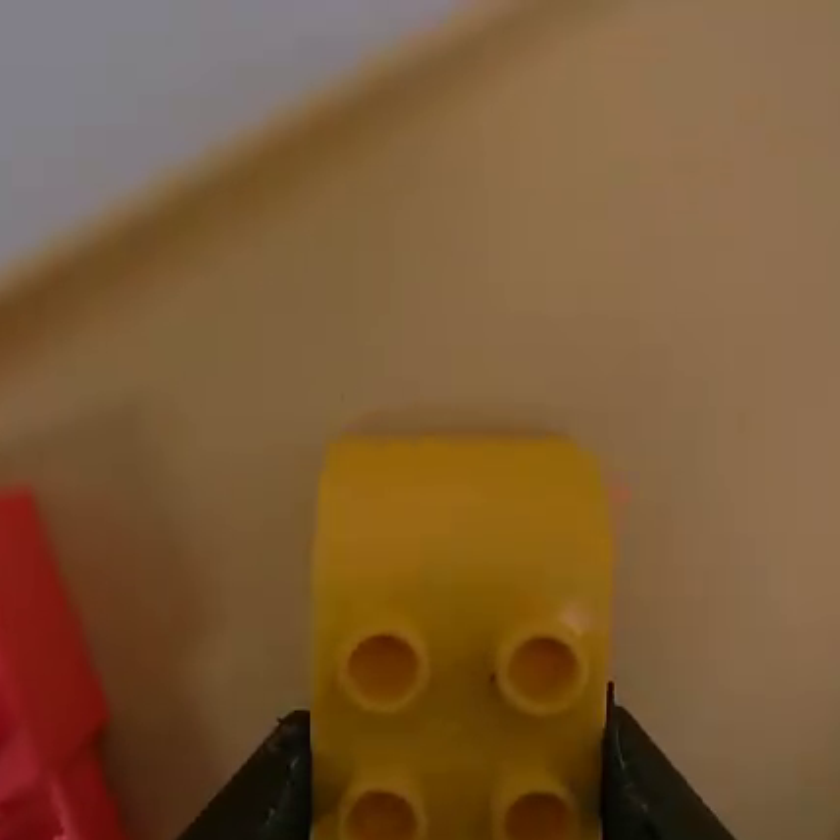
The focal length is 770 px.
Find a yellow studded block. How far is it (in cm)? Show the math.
Position in the image: (462, 548)
Edges: (315, 684), (605, 684)
Apparent size = 605 - 315 = 290 px
True size ≈ 3.0 cm
Distance from the camera = focal length × true size / apparent size = 770 × 3.0 / 290 = 8.0 cm
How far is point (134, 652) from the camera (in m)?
0.102
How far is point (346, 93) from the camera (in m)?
0.101
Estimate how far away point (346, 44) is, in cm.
10.0
